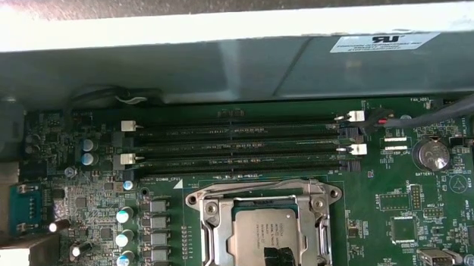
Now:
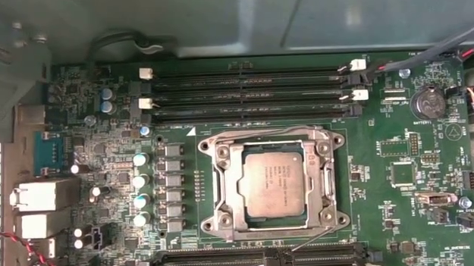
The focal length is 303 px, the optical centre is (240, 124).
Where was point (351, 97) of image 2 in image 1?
[349, 150]
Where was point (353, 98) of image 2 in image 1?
[351, 151]
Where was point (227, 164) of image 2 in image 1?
[216, 220]
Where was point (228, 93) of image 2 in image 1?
[217, 143]
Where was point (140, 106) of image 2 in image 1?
[122, 162]
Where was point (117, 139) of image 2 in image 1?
[99, 192]
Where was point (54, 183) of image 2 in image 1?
[28, 249]
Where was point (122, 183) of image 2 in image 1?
[105, 239]
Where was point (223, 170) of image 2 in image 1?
[212, 227]
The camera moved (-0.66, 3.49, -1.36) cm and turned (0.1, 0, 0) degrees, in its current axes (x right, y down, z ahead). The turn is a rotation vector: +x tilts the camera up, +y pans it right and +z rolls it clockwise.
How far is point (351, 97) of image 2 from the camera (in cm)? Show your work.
In image 1: (349, 150)
Lens distortion: small
With the camera's turn undone = (349, 150) rotated by (-0.1, 0, 0) degrees = (349, 151)
Parallax in y = 151 - 97 = 54 px
Pixels from centre = 151 - 124 = 27 px
Depth = (focal length · move down - pixels from centre · move ahead) / parallax = (303 · 3.49 - 27 · (-1.36)) / 54 = (1057.47 - (-36.72)) / 54 = 1094.19 / 54 = 20.3 cm
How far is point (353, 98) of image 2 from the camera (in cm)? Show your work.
In image 1: (351, 151)
Lens distortion: small
With the camera's turn undone = (351, 151) rotated by (-0.1, 0, 0) degrees = (351, 152)
Parallax in y = 152 - 98 = 54 px
Pixels from centre = 152 - 124 = 28 px
Depth = (focal length · move down - pixels from centre · move ahead) / parallax = (303 · 3.49 - 28 · (-1.36)) / 54 = (1057.47 - (-38.08)) / 54 = 1095.55 / 54 = 20.3 cm
